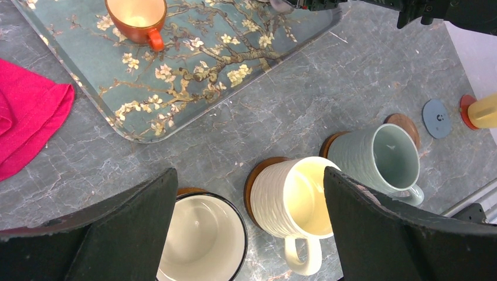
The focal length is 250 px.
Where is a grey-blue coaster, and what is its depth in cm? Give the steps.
Pixel: (437, 118)
Edge pixels: (429, 100), (442, 138)
Size in pixels = √((442 - 429)² + (138 - 100)²) = 40 px
Real size ≈ 8.4 cm
Distance from the camera = focal length · real size / size in pixels = 250 · 8.4 / 40 = 52.5 cm
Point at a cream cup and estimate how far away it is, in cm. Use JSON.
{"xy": [299, 199], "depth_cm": 36.7}
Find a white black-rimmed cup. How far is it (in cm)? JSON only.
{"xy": [199, 240], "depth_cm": 30.6}
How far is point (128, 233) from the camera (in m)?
0.089
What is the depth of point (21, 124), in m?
0.269
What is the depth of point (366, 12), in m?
0.523
